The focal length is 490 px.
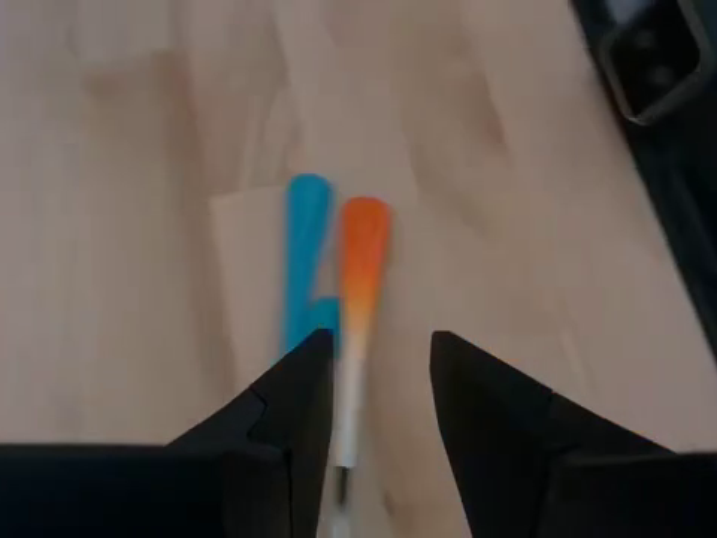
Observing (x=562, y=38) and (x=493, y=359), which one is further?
(x=562, y=38)

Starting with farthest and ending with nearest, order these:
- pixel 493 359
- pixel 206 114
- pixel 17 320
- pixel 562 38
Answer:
pixel 562 38 → pixel 206 114 → pixel 17 320 → pixel 493 359

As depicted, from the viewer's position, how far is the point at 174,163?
206 mm

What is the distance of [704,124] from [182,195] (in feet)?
0.714

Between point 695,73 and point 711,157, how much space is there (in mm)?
38

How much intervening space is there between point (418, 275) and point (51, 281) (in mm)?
147

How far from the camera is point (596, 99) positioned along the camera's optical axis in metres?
0.232

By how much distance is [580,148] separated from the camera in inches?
8.81

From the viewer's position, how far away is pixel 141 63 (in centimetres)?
21.9

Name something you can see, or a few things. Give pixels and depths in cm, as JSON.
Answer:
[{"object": "orange-handled utensil", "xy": [360, 284], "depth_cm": 18.9}]

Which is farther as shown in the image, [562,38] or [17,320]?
[562,38]

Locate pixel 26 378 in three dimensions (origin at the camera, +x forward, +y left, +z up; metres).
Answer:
(0.176, 0.125, -0.041)

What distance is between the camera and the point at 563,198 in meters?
0.216

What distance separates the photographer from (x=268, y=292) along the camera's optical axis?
0.633ft

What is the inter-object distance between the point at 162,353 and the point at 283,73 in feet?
0.443

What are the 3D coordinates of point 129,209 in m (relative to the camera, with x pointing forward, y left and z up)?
(0.198, 0.095, 0.025)

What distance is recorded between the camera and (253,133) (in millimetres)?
213

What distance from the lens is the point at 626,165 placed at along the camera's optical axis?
8.79 inches
